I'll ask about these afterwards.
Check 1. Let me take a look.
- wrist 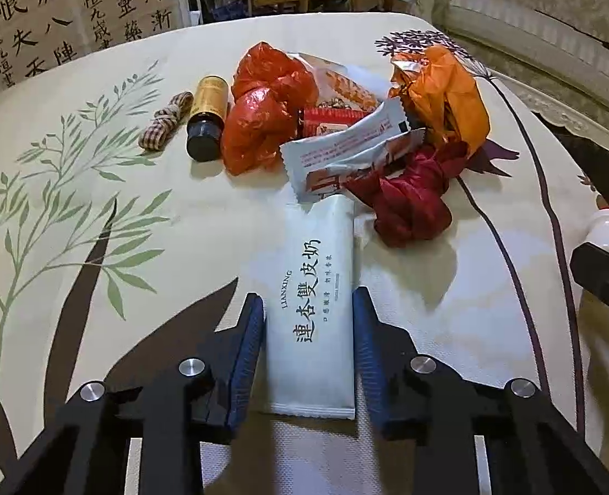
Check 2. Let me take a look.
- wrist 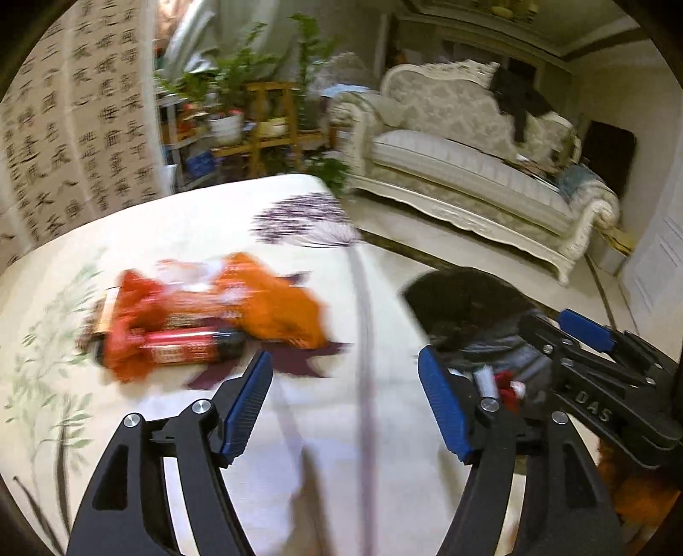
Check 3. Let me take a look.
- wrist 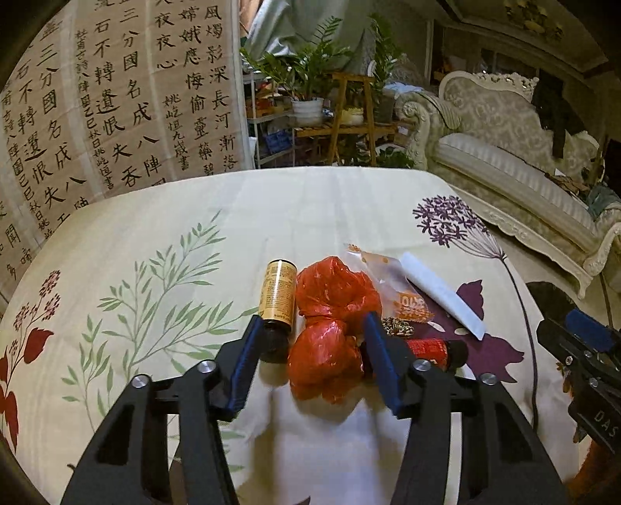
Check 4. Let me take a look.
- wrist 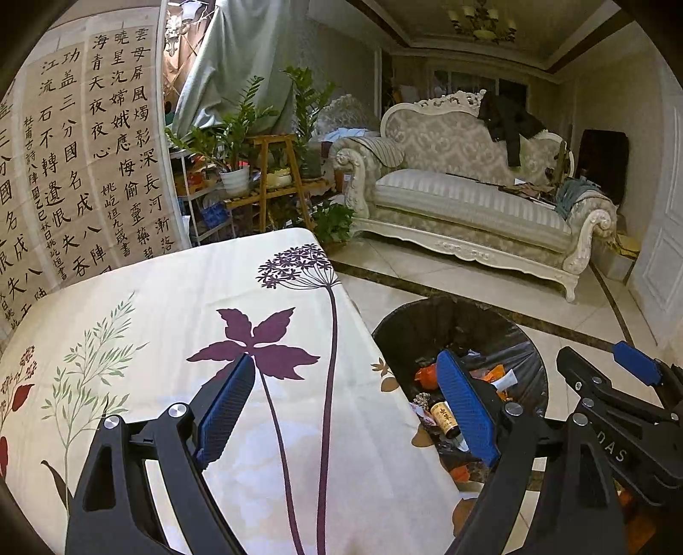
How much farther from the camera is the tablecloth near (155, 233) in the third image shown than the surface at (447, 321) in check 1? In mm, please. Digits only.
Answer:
114
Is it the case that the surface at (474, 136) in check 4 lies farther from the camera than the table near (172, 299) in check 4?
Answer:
Yes
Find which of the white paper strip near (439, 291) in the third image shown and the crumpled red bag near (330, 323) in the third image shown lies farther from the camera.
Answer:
white paper strip
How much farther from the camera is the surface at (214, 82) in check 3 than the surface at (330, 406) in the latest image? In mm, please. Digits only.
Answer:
441
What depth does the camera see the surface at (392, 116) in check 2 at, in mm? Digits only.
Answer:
1447
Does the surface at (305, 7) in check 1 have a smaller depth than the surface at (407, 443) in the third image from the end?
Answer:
No
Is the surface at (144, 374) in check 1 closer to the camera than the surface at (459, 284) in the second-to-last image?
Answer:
Yes
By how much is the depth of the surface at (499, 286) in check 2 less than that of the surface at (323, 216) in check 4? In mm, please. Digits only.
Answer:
1130
